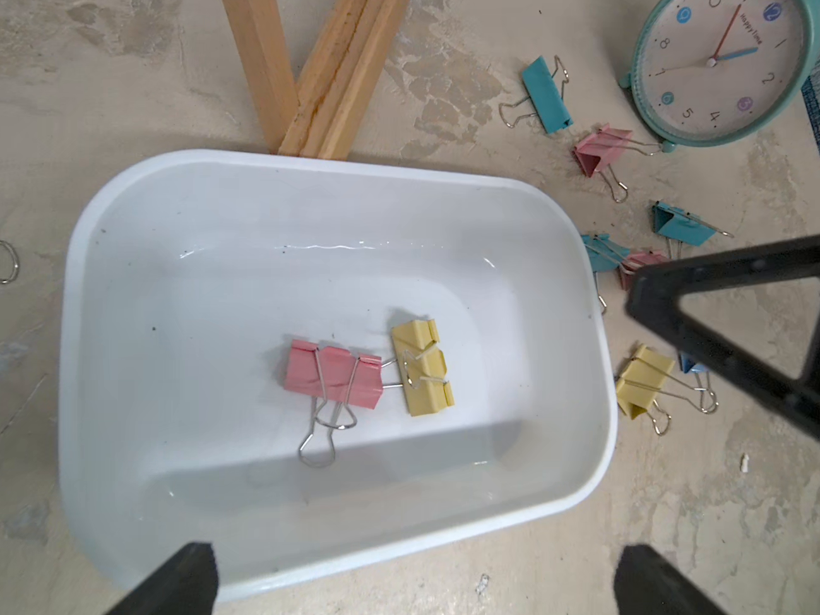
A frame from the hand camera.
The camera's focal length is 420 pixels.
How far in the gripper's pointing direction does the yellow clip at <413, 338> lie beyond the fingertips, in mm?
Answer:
About 151 millimetres.
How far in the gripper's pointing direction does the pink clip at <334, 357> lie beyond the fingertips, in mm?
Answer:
About 134 millimetres.
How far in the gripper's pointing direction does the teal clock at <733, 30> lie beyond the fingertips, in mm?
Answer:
About 309 millimetres.
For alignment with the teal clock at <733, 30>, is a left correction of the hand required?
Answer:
No.
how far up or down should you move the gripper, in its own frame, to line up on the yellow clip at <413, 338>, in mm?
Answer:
29 millimetres down.
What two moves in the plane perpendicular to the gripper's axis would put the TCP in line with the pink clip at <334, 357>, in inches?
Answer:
1.9 inches left; 1.2 inches down.
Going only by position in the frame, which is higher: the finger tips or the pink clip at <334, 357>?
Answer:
The pink clip at <334, 357>.
